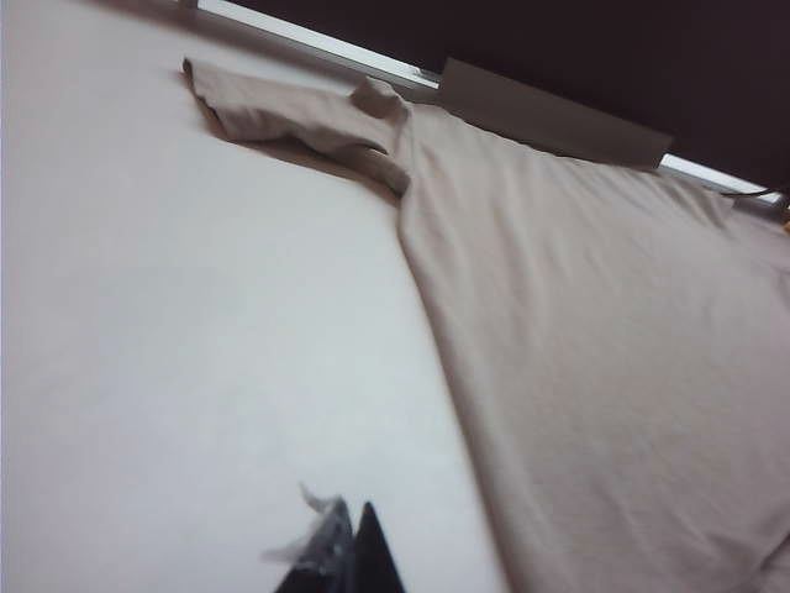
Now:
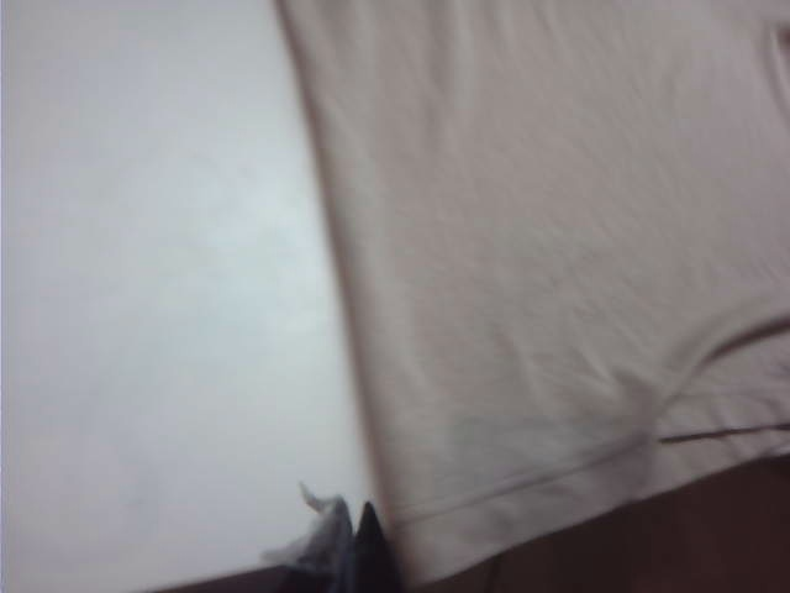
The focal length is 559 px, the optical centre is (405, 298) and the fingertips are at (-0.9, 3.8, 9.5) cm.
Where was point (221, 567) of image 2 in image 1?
out of view
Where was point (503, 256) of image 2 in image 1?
[592, 428]
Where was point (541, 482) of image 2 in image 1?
out of view
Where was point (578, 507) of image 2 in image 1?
out of view
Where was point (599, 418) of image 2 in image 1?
[703, 572]
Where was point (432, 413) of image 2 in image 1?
[553, 543]
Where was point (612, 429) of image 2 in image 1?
[718, 582]
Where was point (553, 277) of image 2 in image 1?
[638, 450]
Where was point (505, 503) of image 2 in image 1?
out of view
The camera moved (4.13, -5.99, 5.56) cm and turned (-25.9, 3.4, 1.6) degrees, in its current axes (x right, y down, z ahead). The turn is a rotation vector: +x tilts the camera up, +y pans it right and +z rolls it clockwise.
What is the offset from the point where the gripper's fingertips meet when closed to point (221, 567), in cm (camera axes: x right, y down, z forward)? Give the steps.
Match in image 1: out of view, so can't triangulate
Depth by eye ≈ 17.8 cm
Right of the camera = (x - centre x) * depth / focal length = (221 - 405) * 17.8 / 559 = -5.9 cm
Down from the camera = (y - centre y) * depth / focal length = (567 - 298) * 17.8 / 559 = 8.6 cm
From the fingertips = (right, down, depth) - fingertips = (-5.9, 8.6, 17.8) - (-0.9, 3.8, 9.5) = (-5.0, 4.8, 8.3) cm
Between the fingers? no
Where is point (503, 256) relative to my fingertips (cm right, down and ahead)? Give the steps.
Match in image 1: (592, 428)
Lens distortion: small
With the camera's turn undone = (592, 428) rotated by (25.9, -3.4, -1.6) degrees = (555, 166)
Shift in y = 166 - 256 = -90 px
Pixels from centre = 166 - 298 = -132 px
Depth = (focal length * move down - pixels from centre * move ahead) / shift = (559 * (-5.99) - (-132) * 5.56) / (-90) = (-3348.41 - (-733.92)) / (-90) = -2614.49 / (-90) = 29.0 cm
Right of the camera = (x - centre x) * depth / focal length = (503 - 405) * 29.0 / 559 = 5.1 cm
Down from the camera = (y - centre y) * depth / focal length = (256 - 298) * 29.0 / 559 = -2.2 cm
From the fingertips = (right, down, depth) - fingertips = (5.1, -2.2, 29.0) - (-0.9, 3.8, 9.5) = (6.0, -6.0, 19.5) cm
Between the fingers? no
